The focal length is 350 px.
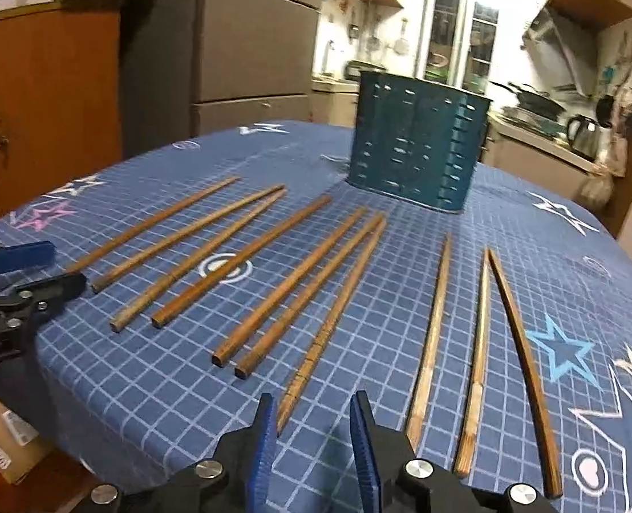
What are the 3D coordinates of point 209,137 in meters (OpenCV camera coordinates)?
(-0.196, -0.228, 0.614)

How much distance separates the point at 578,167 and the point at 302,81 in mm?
1244

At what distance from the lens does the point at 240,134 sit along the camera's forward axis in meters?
0.654

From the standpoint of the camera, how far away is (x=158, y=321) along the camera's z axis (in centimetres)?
17.7

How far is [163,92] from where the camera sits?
0.866m

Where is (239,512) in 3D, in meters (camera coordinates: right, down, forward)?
(-0.016, 0.053, 0.059)

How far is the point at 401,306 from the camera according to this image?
0.220m

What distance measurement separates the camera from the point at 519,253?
32.4cm

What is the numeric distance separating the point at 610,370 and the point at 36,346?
1.249 feet

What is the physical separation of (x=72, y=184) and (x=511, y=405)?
52.5 cm

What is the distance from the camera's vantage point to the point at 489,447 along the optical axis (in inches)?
5.15

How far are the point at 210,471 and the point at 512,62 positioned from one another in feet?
12.116

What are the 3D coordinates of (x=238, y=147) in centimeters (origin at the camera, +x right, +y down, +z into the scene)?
(-12.5, -18.0, 54.8)

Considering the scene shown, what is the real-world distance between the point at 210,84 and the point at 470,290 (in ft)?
2.805

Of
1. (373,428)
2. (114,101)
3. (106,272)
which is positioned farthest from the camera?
(114,101)

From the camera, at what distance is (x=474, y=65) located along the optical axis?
112.99 inches

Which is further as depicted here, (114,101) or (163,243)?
(114,101)

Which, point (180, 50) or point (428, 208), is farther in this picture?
point (180, 50)

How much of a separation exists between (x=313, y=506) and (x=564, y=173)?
169.6cm

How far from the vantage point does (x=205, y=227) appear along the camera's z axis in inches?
11.45

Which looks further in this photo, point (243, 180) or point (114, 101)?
point (114, 101)

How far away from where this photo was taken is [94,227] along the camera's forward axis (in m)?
0.280

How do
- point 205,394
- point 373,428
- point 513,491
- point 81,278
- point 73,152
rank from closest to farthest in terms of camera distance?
1. point 513,491
2. point 373,428
3. point 205,394
4. point 81,278
5. point 73,152
